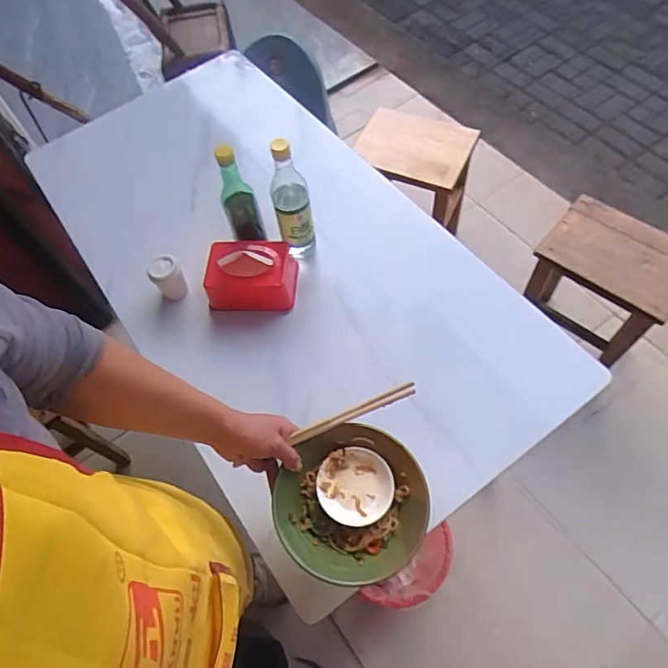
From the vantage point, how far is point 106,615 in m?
0.33

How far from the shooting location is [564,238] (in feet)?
4.13

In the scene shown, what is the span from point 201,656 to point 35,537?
0.29 meters

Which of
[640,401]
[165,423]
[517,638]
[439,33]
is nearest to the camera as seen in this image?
[165,423]

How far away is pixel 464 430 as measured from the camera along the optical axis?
83.0 cm

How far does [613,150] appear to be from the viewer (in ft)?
6.95

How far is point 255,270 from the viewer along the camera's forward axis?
907 millimetres

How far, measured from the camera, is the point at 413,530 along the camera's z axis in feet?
2.12

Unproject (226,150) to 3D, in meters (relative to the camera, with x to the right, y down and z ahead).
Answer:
(-0.169, -0.287, 0.800)

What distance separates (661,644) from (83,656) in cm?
137.9

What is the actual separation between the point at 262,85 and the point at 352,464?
1.05 m

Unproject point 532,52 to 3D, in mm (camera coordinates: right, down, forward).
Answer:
(849, -1206, 2236)

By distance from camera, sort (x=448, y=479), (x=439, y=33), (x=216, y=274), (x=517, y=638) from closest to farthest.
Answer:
1. (x=448, y=479)
2. (x=216, y=274)
3. (x=517, y=638)
4. (x=439, y=33)

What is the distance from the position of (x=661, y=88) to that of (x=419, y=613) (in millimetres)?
2165

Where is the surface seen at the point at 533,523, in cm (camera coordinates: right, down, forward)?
(51.3, 48.9, 134.2)

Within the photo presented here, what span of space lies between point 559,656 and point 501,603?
156 millimetres

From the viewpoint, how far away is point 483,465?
775mm

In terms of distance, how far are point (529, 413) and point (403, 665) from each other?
78.5 centimetres

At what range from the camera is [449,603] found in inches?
49.88

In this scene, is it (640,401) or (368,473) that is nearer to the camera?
(368,473)

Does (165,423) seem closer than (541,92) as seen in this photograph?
Yes

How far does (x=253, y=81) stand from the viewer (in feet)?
4.40
